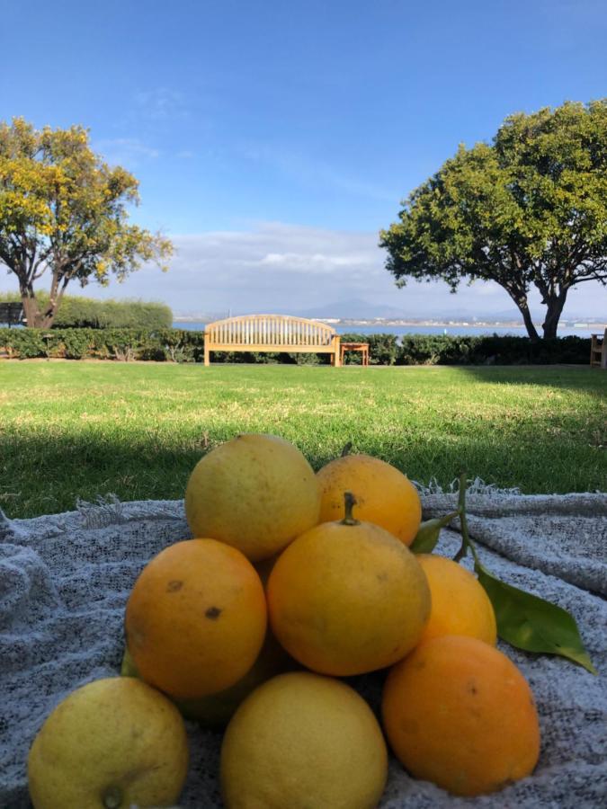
Question: check: width of the lemon at (252, 495) < 5 inches? (yes/no)
Answer: yes

Question: How wide is the orange at (348, 598), so I know how far to open the claw? I need it in inches. A rough figure will do. Spell it out.
Answer: three inches

